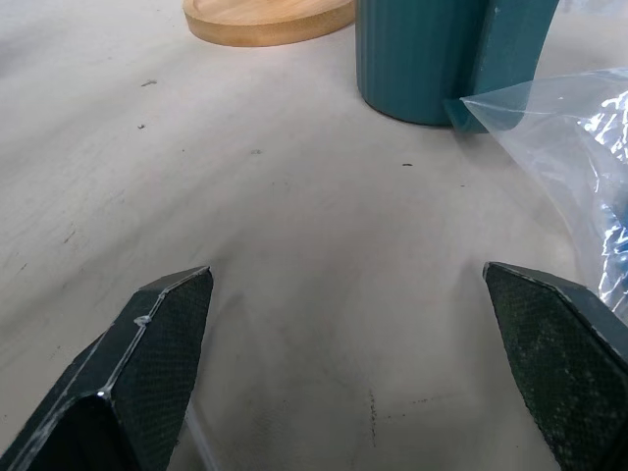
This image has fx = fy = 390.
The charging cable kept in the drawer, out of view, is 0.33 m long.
- What's the distance to the spot at (157,98) from the camera position, in centimetres?
- Roughly 19.3 centimetres.
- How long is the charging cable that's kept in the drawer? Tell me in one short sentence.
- The charging cable is 0.33 m long.
- quick check: the spot at (408,243) or the spot at (99,210) closer to cam?
- The spot at (408,243), by the look of it.
- Which is more close to camera, the spot at (193,123) or the mug seen at (432,59)?
- The mug seen at (432,59) is closest.
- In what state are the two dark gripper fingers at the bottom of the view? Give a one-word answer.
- Open
- Measure the straight-line distance from the mug seen at (432,59) to the spot at (157,98). (in centimetres)
- Roughly 13.2 centimetres.
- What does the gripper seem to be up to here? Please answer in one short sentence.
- It seems to be moving over a tabletop, perhaps about to pick up one of the items there.
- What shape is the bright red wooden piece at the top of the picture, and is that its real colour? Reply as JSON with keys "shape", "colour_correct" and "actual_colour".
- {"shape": "round", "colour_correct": false, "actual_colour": "light brown"}
